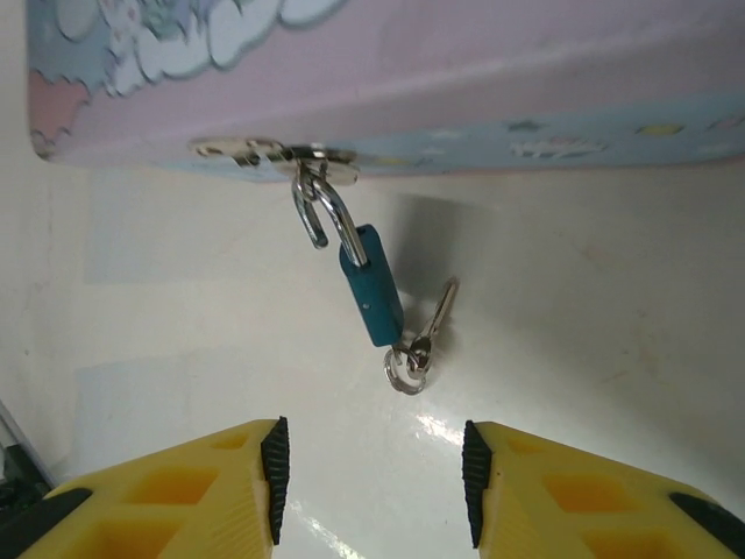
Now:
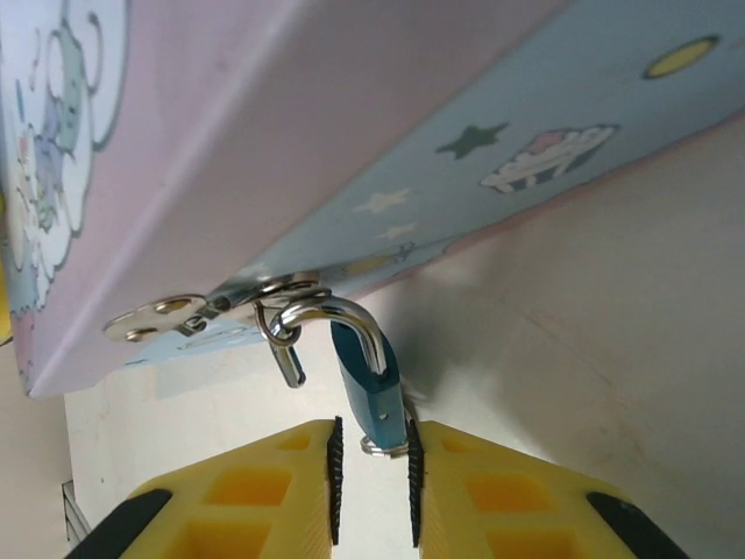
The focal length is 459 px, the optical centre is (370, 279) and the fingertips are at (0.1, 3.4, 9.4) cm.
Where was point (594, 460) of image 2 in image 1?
[609, 374]
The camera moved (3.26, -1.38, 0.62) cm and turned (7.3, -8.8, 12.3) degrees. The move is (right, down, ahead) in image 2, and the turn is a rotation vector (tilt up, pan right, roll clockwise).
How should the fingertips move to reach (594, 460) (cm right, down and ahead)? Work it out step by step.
In image 1: (609, 374)
Lens distortion: small
Without the rotation = (609, 374) rotated by (-7.3, 8.8, -12.3) degrees = (740, 381)
Shift in x = 740 - 594 = 146 px
Pixels from centre = 740 - 370 = 370 px
Depth = (focal length * move right - pixels from centre * move ahead) / shift = (459 * 3.26 - 370 * 0.62) / 146 = (1496.34 - 229.4) / 146 = 1266.94 / 146 = 8.7 cm
Right of the camera = (x - centre x) * depth / focal length = (594 - 370) * 8.7 / 459 = 4.2 cm
Down from the camera = (y - centre y) * depth / focal length = (460 - 279) * 8.7 / 459 = 3.4 cm
From the fingertips = (right, down, depth) - fingertips = (4.2, 3.4, 8.7) - (0.1, 3.4, 9.4) = (4.1, 0.0, -0.7) cm
Is that point where the fingertips would close? maybe
